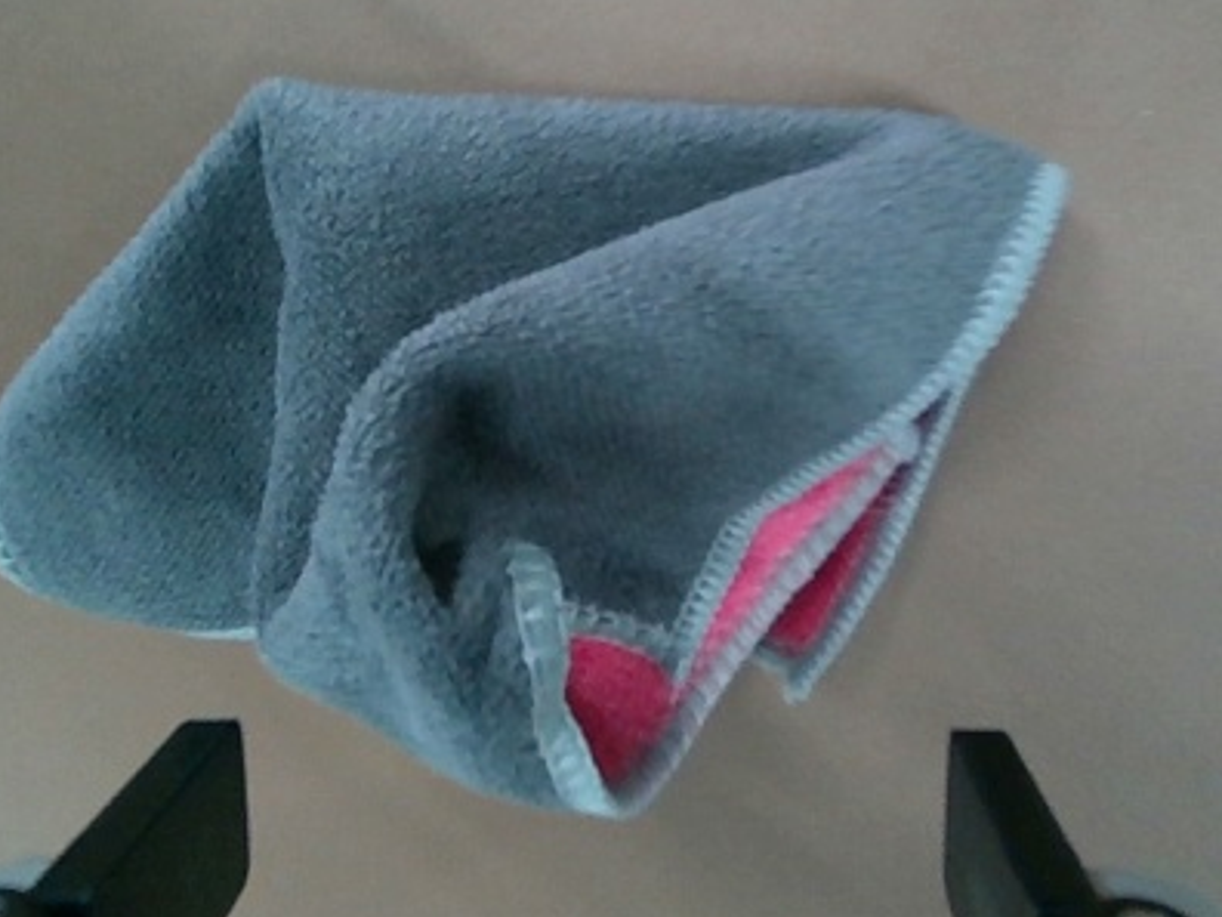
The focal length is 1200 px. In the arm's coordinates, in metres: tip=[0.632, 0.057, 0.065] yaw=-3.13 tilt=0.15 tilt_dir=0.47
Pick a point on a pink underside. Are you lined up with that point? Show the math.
Pink underside: pixel (621, 690)
Where the gripper would land: (652, 625)
Gap right in the image ≈ -0.004 m
Gap up in the image ≈ -0.009 m
Image right, in the arm's axes = (cos(yaw), sin(yaw)) = (cos(-3.13), sin(-3.13)) = (-1.000, -0.012)
Image up, in the arm's axes = (-sin(yaw), cos(yaw)) = (0.012, -1.000)
Move = gap right × image right + gap up × image up = -0.004 × (-1.000, -0.012) + (-0.009) × (0.012, -1.000) = (0.004, 0.009) m
Goal = tip + move = (0.632, 0.057) + (0.004, 0.009) = (0.636, 0.066) m
Length of the move = √(0.004² + 0.009²) = 0.010 m
Lined up (within 0.02 m)? 0.010 < 0.02, so yes
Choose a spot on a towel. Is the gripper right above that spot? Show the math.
Towel: pixel (526, 412)
Where the gripper would land: (652, 625)
Gap right in the image ≈ -0.013 m
Gap up in the image ≈ 0.044 m
Image right, in the arm's axes = (cos(yaw), sin(yaw)) = (cos(-3.13), sin(-3.13)) = (-1.000, -0.012)
Image up, in the arm's axes = (-sin(yaw), cos(yaw)) = (0.012, -1.000)
Move = gap right × image right + gap up × image up = -0.013 × (-1.000, -0.012) + 0.044 × (0.012, -1.000) = (0.014, -0.044) m
Goal = tip + move = (0.632, 0.057) + (0.014, -0.044) = (0.646, 0.013) m
Length of the move = √(0.014² + (-0.044)²) = 0.046 m
Lined up (within 0.02 m)? 0.046 ≥ 0.02, so no
